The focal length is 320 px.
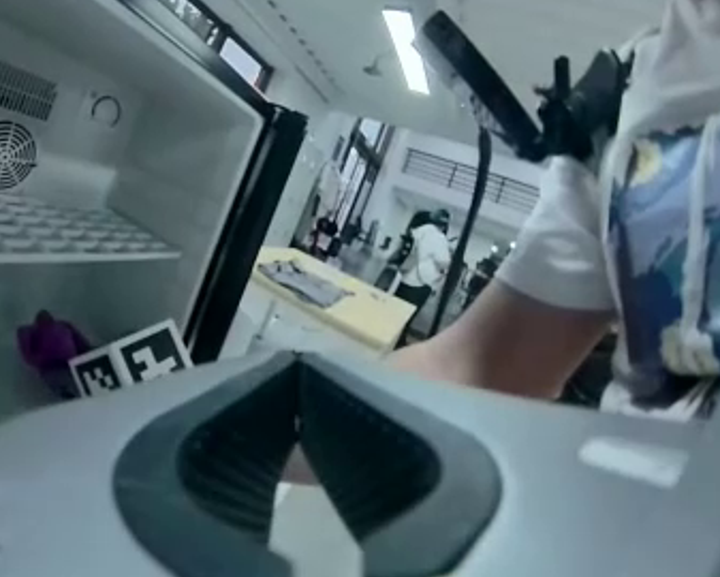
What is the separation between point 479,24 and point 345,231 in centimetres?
316.3

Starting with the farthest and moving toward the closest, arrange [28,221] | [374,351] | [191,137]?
[374,351], [191,137], [28,221]

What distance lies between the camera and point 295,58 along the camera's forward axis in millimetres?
2798

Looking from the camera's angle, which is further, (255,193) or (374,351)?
(374,351)

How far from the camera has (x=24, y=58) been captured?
0.481 feet

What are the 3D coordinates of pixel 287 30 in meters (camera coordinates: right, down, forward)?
(-0.627, -2.511, 2.445)

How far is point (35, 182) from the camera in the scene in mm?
223

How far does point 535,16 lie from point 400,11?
0.89m

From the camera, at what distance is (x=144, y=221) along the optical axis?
1.064ft

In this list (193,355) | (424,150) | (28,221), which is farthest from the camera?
(424,150)

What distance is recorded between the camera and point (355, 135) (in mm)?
4082

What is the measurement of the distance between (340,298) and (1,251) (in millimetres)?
1312

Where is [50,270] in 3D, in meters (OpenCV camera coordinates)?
(-0.398, 0.003, 0.308)

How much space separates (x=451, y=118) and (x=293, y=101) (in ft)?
6.22

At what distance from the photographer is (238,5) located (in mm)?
1878

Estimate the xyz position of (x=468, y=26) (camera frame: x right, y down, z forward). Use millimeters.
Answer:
(876, -1760, 1797)

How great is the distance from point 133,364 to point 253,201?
0.20m

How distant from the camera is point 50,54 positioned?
0.545ft

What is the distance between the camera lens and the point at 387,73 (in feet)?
9.59

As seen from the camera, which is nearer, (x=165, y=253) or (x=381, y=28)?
(x=165, y=253)

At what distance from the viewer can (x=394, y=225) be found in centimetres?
448.4

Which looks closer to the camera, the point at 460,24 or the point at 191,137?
the point at 191,137

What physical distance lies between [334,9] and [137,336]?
291.8cm
